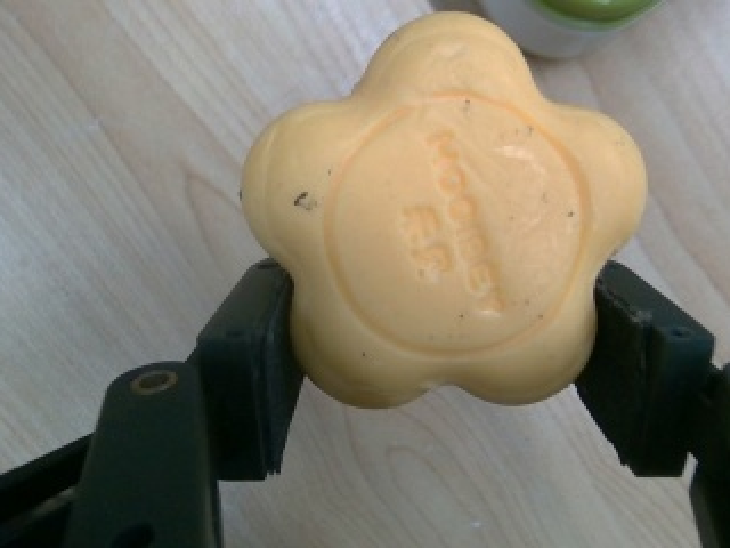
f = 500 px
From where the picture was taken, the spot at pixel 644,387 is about 6.9 cm away.
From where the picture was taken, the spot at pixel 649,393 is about 6.8 cm away.
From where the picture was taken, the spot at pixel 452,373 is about 6.5 cm away.
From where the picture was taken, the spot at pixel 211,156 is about 13.9 cm away.
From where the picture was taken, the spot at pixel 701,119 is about 14.7 cm away.
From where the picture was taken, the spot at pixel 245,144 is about 13.9 cm away.
